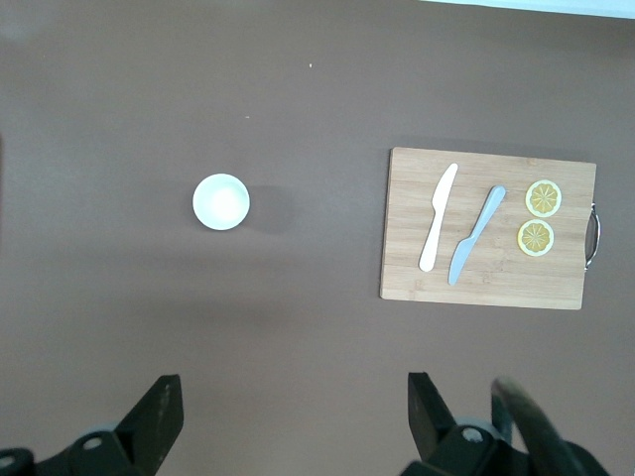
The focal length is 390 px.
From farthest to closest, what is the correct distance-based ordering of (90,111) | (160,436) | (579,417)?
1. (579,417)
2. (90,111)
3. (160,436)

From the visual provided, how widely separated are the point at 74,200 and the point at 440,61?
2.006 feet

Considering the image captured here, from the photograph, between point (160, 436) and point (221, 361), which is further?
point (221, 361)

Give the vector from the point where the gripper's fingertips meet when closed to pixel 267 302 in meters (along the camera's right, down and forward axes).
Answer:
(-0.072, 0.041, 0.446)

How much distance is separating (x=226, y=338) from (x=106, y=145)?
1.166 ft

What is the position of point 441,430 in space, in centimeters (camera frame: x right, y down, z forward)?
(3.6, 5.7, 11.3)

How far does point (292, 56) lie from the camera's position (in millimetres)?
592

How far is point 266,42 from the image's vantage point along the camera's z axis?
0.590m

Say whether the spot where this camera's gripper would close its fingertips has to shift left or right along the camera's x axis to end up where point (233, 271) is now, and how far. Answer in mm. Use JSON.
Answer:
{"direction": "left", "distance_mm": 125}

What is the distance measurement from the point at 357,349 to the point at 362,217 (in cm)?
21.2

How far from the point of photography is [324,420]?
62.3 cm

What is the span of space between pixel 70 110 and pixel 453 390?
0.752 m

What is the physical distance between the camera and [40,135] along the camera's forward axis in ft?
1.925

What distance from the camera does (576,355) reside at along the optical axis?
63.1 cm

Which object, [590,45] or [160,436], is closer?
[160,436]

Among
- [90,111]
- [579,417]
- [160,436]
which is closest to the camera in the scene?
[160,436]

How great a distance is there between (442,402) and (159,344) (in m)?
0.579

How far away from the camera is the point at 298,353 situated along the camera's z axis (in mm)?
616

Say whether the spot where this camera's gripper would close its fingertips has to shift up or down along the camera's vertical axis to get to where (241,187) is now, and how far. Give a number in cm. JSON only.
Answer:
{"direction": "up", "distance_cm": 13.3}

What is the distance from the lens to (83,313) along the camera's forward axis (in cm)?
60.2

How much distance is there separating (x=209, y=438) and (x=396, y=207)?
47.7 cm

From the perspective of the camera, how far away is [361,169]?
23.78 inches

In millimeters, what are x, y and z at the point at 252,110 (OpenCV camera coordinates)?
(-105, -200, 595)

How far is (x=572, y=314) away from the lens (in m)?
0.627

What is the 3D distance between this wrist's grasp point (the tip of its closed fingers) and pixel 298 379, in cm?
48.4

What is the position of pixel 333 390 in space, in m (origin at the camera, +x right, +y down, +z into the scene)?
(0.023, 0.244, 0.621)
